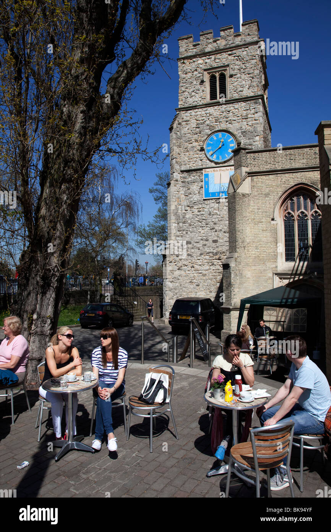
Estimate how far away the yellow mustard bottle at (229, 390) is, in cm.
410.5
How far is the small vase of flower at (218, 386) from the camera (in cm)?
420.7
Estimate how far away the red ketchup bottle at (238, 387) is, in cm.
426.6
